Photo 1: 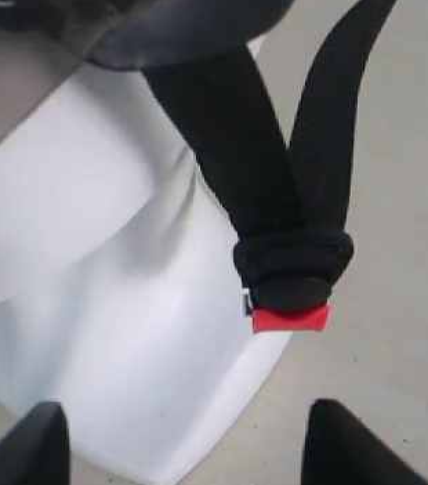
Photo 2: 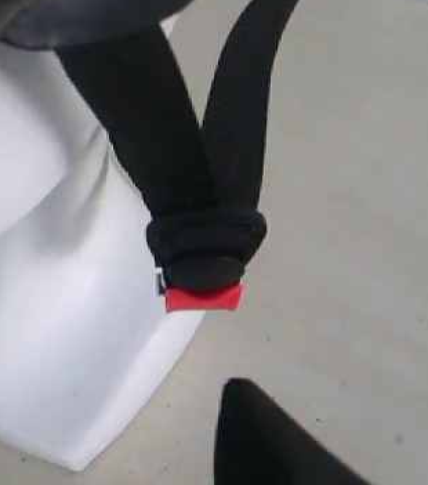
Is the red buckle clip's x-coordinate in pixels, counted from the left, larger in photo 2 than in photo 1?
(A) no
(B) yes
A
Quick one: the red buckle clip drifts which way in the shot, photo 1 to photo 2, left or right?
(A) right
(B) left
B
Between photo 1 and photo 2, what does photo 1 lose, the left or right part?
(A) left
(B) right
B
